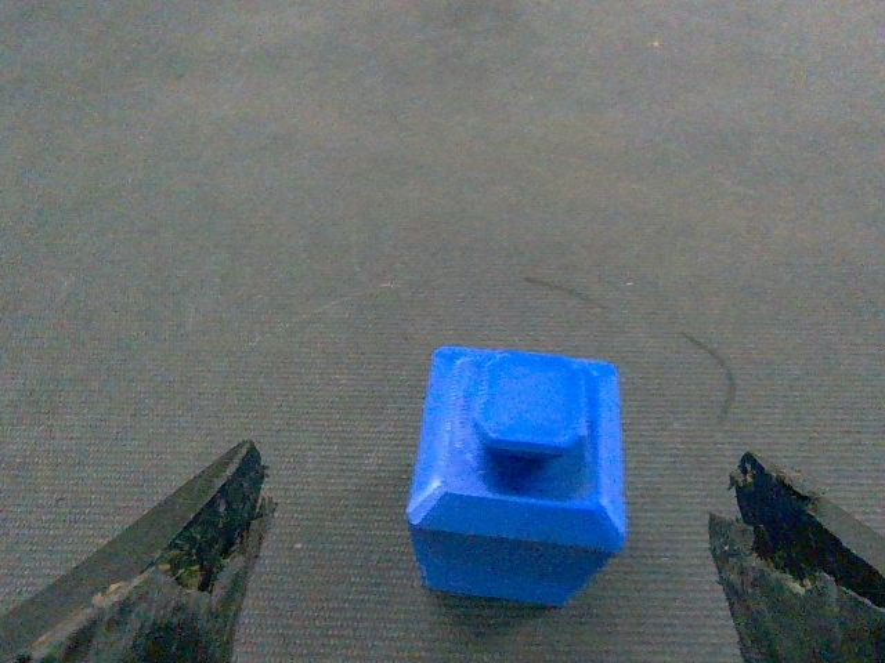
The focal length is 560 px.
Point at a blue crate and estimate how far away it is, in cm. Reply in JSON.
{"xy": [517, 510], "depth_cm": 10.8}
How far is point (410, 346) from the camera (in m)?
0.229
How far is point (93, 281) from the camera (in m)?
0.250
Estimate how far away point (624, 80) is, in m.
0.378
